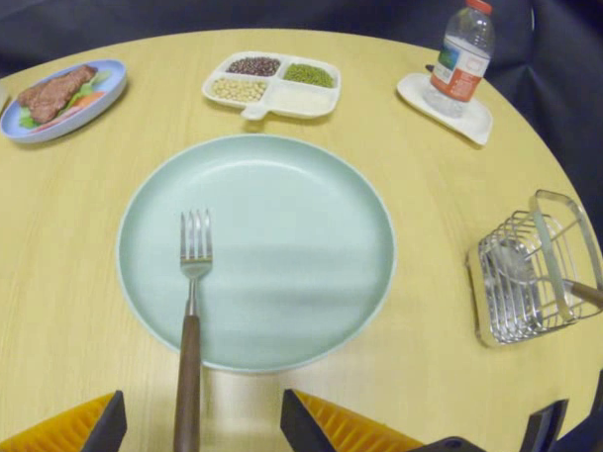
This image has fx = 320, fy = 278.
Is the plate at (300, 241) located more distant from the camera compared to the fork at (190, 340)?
Yes

